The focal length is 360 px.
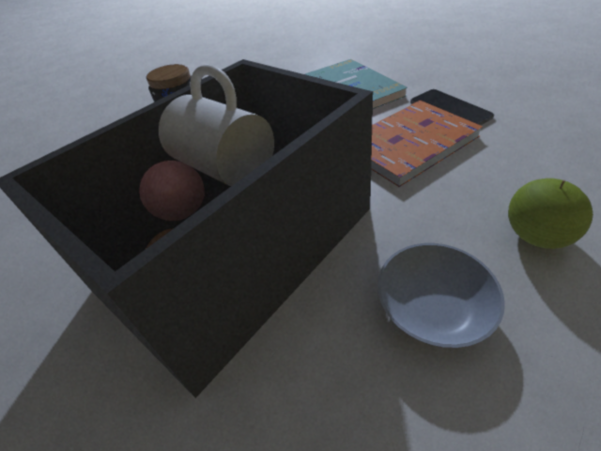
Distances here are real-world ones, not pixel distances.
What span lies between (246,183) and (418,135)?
1.252 ft

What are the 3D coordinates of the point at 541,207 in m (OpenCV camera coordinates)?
(0.255, -0.020, 0.369)

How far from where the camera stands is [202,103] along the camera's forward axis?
0.364 meters

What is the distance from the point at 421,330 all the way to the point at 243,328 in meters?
0.173

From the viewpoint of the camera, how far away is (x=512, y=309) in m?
0.364

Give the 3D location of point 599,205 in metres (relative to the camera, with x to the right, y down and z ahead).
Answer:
(0.385, -0.026, 0.444)

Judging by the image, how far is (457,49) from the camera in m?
0.832

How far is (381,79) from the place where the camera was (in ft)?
2.363

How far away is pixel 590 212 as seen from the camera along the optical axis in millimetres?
362

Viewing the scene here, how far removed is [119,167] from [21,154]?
0.453 m

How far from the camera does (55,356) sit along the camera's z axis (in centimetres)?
39.4

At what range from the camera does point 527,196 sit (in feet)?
1.256

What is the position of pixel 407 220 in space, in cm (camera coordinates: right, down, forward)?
(14.1, -0.7, 46.6)

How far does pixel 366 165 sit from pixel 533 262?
0.218m

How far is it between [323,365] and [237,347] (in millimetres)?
86

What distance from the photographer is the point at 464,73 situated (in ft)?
2.423

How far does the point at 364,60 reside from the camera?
0.841m
